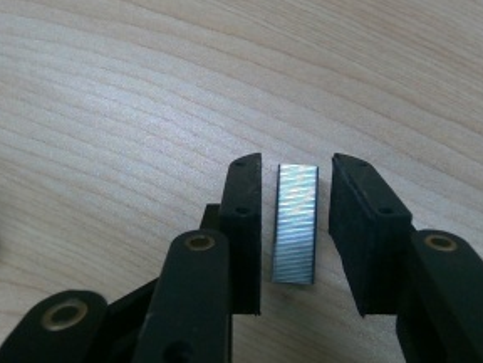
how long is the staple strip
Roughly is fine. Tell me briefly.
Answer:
Somewhere around 34 millimetres.
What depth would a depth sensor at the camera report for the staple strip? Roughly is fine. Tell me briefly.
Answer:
Depth: 110 millimetres.
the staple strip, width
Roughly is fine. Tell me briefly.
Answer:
12 millimetres wide.
